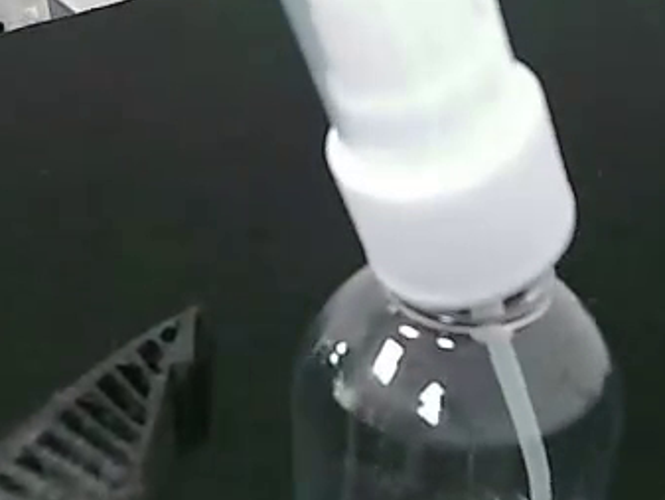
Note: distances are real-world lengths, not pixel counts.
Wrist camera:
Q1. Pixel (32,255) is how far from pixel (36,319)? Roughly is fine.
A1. The distance is about 1in.

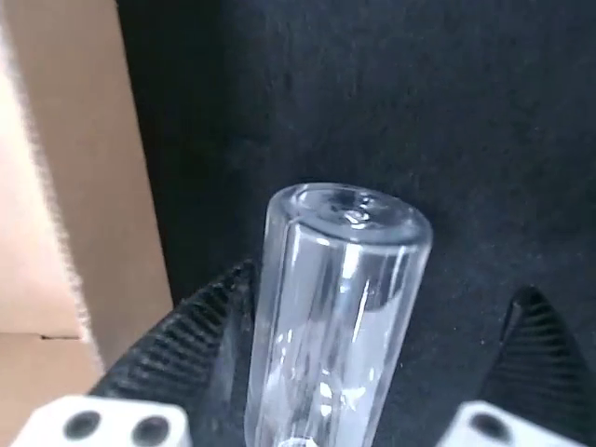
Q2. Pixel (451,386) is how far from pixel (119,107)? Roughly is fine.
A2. The distance is about 6in.

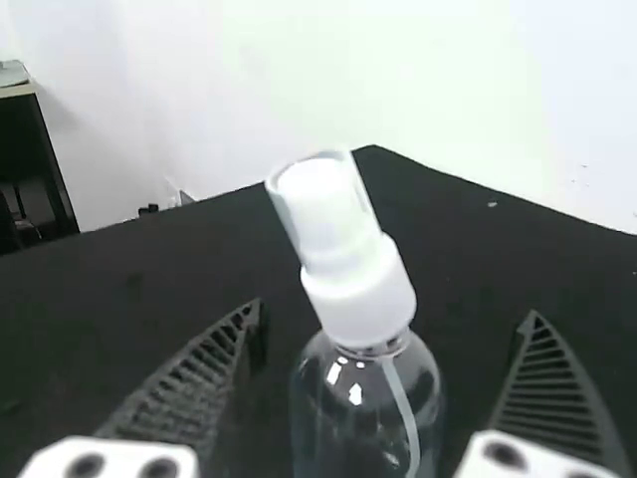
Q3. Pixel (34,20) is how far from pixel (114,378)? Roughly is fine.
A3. The distance is about 53in.

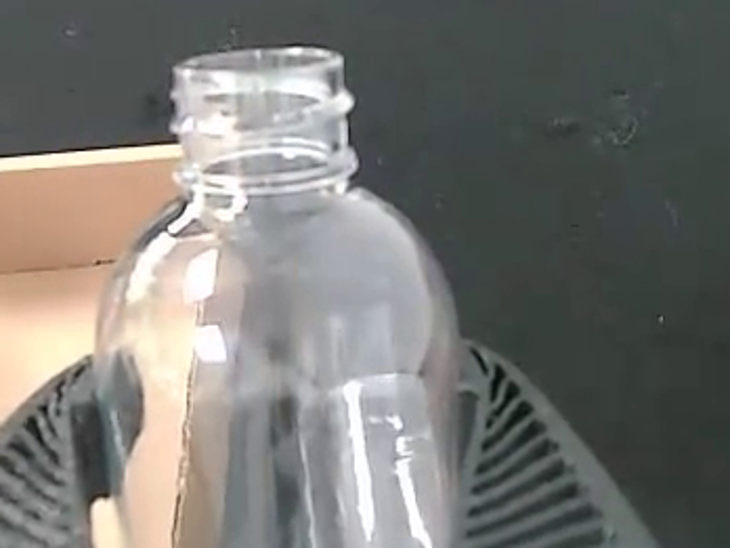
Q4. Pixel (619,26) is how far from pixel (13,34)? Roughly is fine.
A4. The distance is about 9in.

